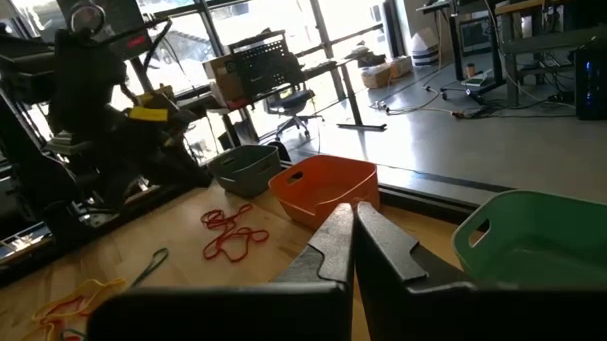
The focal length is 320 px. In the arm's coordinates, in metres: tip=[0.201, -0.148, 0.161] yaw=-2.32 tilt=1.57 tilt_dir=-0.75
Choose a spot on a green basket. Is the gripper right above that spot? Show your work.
Green basket: at (558, 241)
Spot straight below the gripper: below the picture
Gap right in the picture ~ 0.151 m
Gap up in the picture ~ 0.137 m
Picture right, in the arm's axes = (cos(yaw), sin(yaw)) = (cos(-2.32), sin(-2.32)) = (-0.681, -0.732)
Picture up, in the arm's axes = (-sin(yaw), cos(yaw)) = (0.732, -0.681)
Move = gap right * picture right + gap up * picture up = 0.151 * (-0.681, -0.732) + 0.137 * (0.732, -0.681) = (-0.003, -0.204) m
New position = tip + move = (0.201, -0.148) + (-0.003, -0.204) = (0.198, -0.352) m
Length of the move = sqrt((-0.003)**2 + (-0.204)**2) = 0.204 m
Lined up (within 0.02 m)? 0.204 >= 0.02, so no
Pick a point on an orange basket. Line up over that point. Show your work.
Orange basket: at (325, 181)
Spot straight below the gripper: below the picture
Gap right in the picture ~ -0.055 m
Gap up in the picture ~ 0.378 m
Picture right, in the arm's axes = (cos(yaw), sin(yaw)) = (cos(-2.32), sin(-2.32)) = (-0.681, -0.732)
Picture up, in the arm's axes = (-sin(yaw), cos(yaw)) = (0.732, -0.681)
Move = gap right * picture right + gap up * picture up = -0.055 * (-0.681, -0.732) + 0.378 * (0.732, -0.681) = (0.314, -0.217) m
New position = tip + move = (0.201, -0.148) + (0.314, -0.217) = (0.515, -0.365) m
Length of the move = sqrt(0.314**2 + (-0.217)**2) = 0.382 m
Lined up already (within 0.02 m)? 0.382 >= 0.02, so no
